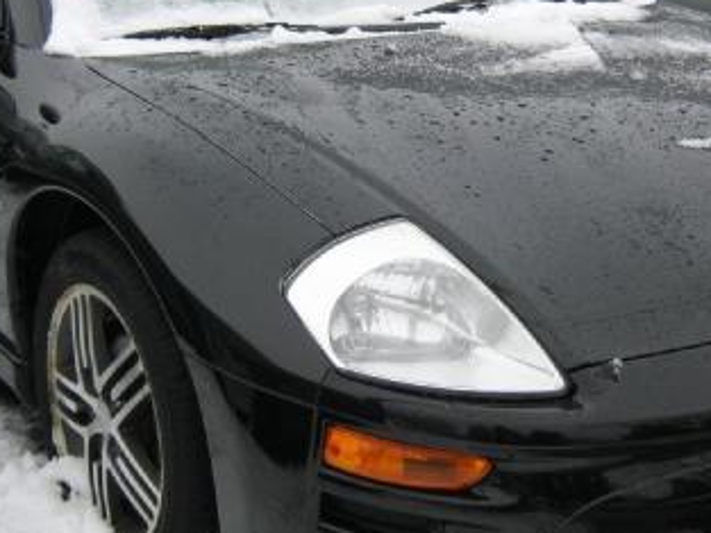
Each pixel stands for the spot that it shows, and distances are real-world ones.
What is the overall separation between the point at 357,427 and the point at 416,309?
21 cm

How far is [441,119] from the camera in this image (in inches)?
107

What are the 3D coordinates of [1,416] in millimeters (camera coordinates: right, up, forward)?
(-795, -335, 3451)

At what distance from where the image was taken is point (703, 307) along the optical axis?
2352mm

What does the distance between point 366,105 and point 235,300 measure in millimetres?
550

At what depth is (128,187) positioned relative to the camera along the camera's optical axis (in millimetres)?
2602

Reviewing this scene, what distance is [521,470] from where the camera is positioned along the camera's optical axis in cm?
220

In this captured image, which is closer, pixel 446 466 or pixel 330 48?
pixel 446 466

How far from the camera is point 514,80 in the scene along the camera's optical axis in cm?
293

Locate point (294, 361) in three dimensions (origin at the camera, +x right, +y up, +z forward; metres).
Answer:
(-0.09, -0.14, 2.28)

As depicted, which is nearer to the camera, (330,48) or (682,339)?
(682,339)

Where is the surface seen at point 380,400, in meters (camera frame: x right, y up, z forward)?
(0.04, -0.20, 2.23)

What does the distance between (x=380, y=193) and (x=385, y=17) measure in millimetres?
890

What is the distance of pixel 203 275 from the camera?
7.92ft

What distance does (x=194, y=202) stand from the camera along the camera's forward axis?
250cm

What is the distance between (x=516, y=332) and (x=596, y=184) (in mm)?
397

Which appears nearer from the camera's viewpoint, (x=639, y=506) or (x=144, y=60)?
(x=639, y=506)

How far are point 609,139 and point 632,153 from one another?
6cm

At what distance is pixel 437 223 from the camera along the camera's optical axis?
240 cm

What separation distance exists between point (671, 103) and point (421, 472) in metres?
1.04

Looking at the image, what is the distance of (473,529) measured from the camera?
7.32 feet
